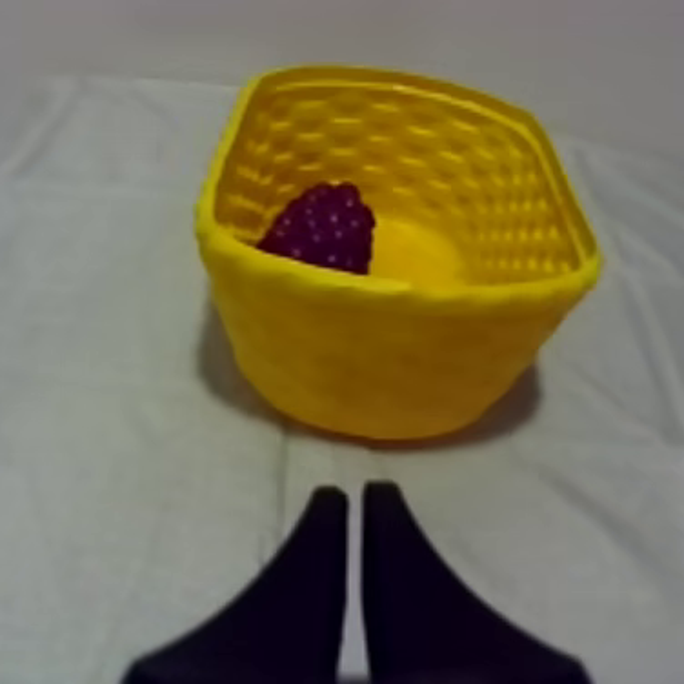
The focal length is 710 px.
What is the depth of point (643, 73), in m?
0.619
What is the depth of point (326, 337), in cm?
28.6
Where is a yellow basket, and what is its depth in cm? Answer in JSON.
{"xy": [382, 352], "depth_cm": 28.9}
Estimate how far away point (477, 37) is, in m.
0.600
